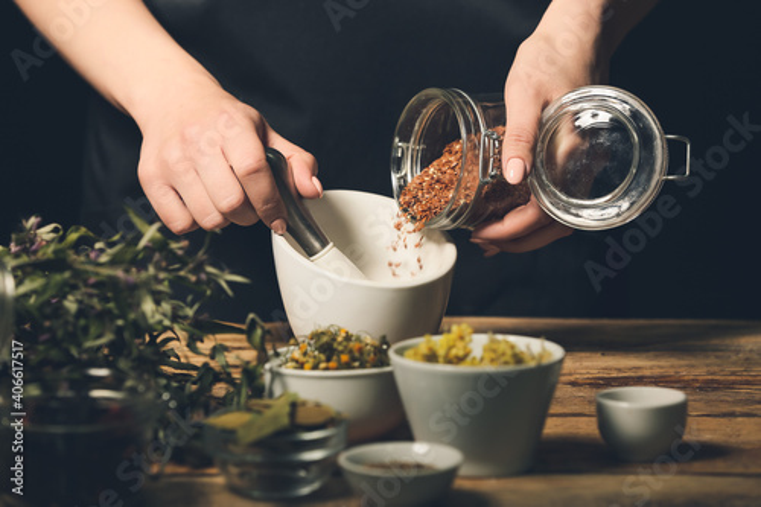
Looking at this photo, what's the depth of the glass jar at <562, 177>? (Unit: cm) Round it. Say it as you would aloud.
Answer:
Eighty-three centimetres
From this vantage point, how far off is the spot at pixel <265, 191>? (Unit: cm) Round it. Say it as you would aloud.
Answer:
Eighty-six centimetres
Please report how much more distance separates the camera from the glass jar lid at <600, 159> than from the bowl of yellow flowers at <341, 378>. (Unit: cm) Round it. Say it as you would aloud.
Answer:
Fourteen centimetres
Give me the depth of the metal pestle at <308, 224>. (Unit: cm) Round it. Say it as you would aloud.
Answer:
Eighty-five centimetres
Which is farther away in this picture, the spot at pixel <362, 124> or the spot at pixel <82, 325>?
Answer:
The spot at pixel <362, 124>
I need to know if the spot at pixel <492, 434> is closer than 30 centimetres to the camera. (yes/no)
Answer:
No
